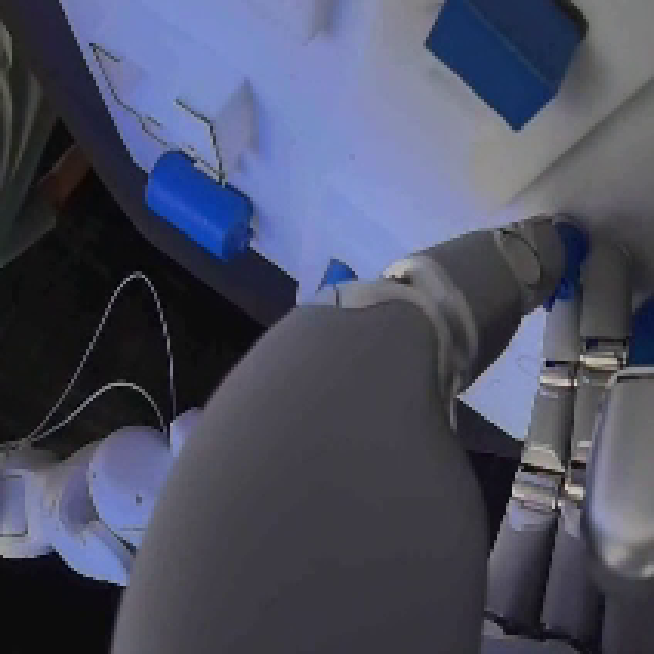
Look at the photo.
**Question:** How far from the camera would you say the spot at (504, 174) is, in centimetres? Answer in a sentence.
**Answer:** From the lens, the spot at (504, 174) is about 10.5 centimetres away.

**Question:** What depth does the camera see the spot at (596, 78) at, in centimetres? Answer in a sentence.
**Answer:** The z-distance from the camera to the spot at (596, 78) is 6.4 centimetres.

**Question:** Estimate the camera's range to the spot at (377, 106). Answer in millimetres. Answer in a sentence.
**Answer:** The spot at (377, 106) appears at a camera distance of 120 millimetres.

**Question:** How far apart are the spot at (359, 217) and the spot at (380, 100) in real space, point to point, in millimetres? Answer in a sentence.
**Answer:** The distance separating the spot at (359, 217) and the spot at (380, 100) is roughly 68 millimetres.

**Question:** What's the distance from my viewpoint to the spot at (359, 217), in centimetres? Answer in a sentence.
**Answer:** The spot at (359, 217) has a depth from the camera of 18.3 centimetres.

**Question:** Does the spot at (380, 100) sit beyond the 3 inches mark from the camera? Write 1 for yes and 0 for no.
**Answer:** 1

